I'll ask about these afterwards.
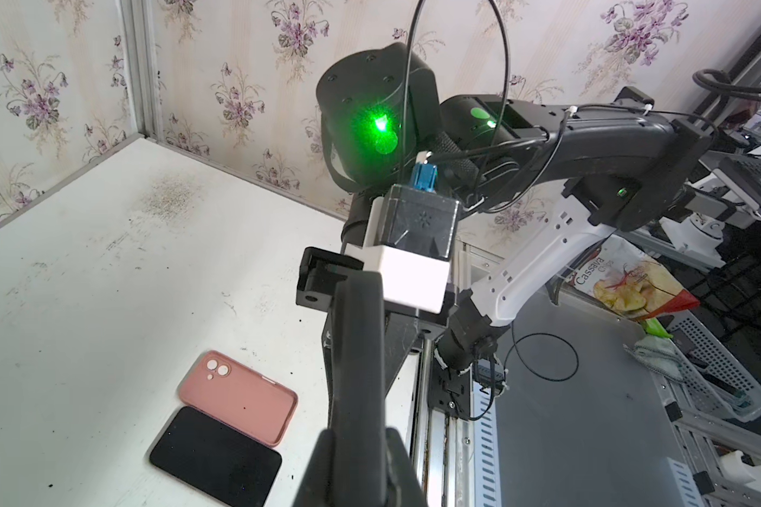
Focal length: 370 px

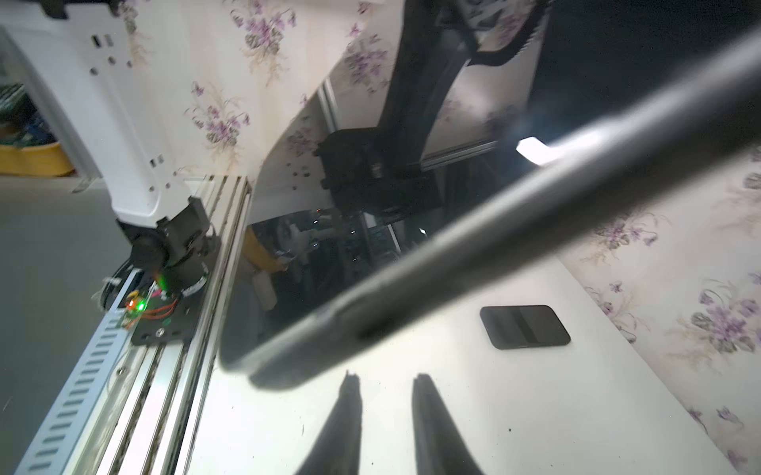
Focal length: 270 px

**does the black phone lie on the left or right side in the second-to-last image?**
left

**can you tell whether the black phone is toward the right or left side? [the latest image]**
right

